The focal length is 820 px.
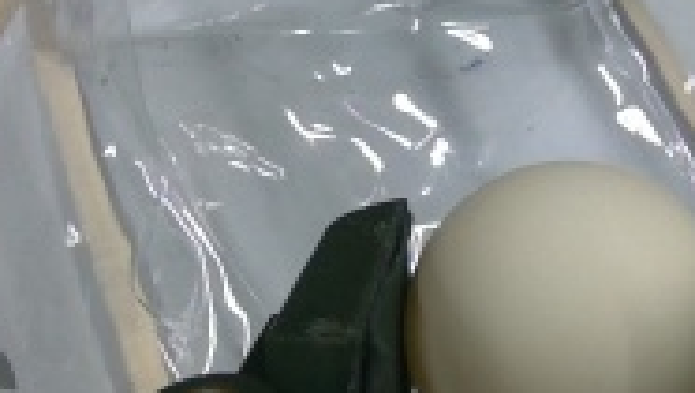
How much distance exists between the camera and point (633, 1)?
1.186 ft

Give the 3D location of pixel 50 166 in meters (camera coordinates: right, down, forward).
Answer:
(-0.097, -0.010, 0.295)

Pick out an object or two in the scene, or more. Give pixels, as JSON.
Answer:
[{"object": "white ball", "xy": [569, 349]}]

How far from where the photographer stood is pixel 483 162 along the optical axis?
0.317 m

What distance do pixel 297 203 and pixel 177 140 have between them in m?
0.047

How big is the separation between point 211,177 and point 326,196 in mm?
41

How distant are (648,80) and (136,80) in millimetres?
210

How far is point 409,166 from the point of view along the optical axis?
31.3 cm

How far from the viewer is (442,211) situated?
306 millimetres

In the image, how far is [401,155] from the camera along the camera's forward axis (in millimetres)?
314

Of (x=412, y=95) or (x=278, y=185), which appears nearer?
(x=278, y=185)

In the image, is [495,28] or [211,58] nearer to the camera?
[211,58]

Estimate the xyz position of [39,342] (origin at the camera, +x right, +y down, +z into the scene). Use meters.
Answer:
(-0.093, 0.045, 0.270)

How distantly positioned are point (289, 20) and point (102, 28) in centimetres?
6.8

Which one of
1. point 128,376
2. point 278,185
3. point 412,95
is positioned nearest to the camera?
point 128,376

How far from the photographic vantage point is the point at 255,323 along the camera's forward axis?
0.278 meters

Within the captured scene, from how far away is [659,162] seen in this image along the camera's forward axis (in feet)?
1.076

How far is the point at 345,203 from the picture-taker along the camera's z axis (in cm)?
30.2
